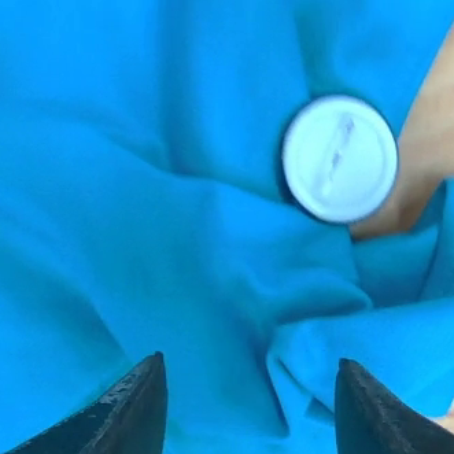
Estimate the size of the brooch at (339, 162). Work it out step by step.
Actual size ≈ 4.3 cm
Edge pixels: (339, 95), (339, 224)
Size in pixels = 224 - 95 = 129 px
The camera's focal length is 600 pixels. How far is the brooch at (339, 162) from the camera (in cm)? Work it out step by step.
Depth = focal length * actual size / size in pixels = 600 * 4.3 / 129 = 20.0 cm
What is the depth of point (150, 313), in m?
0.198
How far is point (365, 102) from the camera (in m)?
0.201
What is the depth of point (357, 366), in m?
0.138
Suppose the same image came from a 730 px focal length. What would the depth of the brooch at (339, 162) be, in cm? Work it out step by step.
Depth = focal length * actual size / size in pixels = 730 * 4.3 / 129 = 24.3 cm
